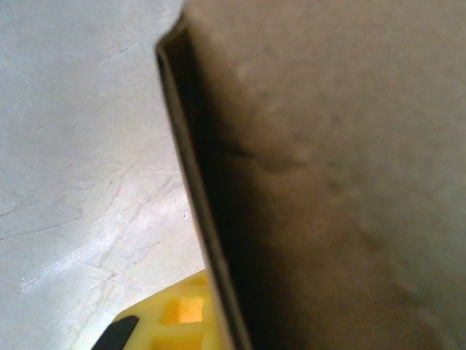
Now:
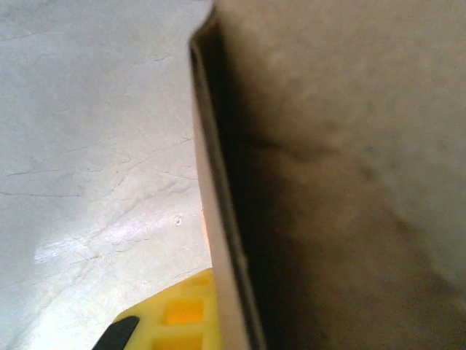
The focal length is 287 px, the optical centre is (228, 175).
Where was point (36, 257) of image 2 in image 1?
[51, 296]
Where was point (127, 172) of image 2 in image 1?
[121, 180]
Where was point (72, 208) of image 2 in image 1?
[75, 234]
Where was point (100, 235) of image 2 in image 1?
[111, 253]
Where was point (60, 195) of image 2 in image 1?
[58, 224]
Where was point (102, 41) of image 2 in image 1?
[56, 42]
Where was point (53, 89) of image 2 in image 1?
[16, 109]
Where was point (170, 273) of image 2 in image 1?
[189, 269]
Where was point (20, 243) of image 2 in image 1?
[30, 286]
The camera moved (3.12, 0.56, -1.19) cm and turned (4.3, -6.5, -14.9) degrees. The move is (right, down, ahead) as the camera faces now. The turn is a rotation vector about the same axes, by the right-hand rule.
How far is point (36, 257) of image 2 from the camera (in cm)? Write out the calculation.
In image 1: (51, 296)
Lens distortion: small
With the camera's turn undone = (51, 296) rotated by (-4.3, 6.5, 14.9) degrees = (63, 269)
Disparity in x = 63 - 36 = 27 px
Pixels from centre = 63 - 228 = -165 px
Depth = (focal length * move right - pixels from centre * move ahead) / disparity = (287 * 3.12 - (-165) * (-1.19)) / 27 = (895.44 - 196.35) / 27 = 699.09 / 27 = 25.9 cm
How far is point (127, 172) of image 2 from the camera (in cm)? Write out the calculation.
In image 1: (121, 180)
Lens distortion: small
With the camera's turn undone = (121, 180) rotated by (-4.3, 6.5, 14.9) degrees = (156, 178)
Disparity in x = 156 - 127 = 29 px
Pixels from centre = 156 - 228 = -72 px
Depth = (focal length * move right - pixels from centre * move ahead) / disparity = (287 * 3.12 - (-72) * (-1.19)) / 29 = (895.44 - 85.68) / 29 = 809.76 / 29 = 27.9 cm
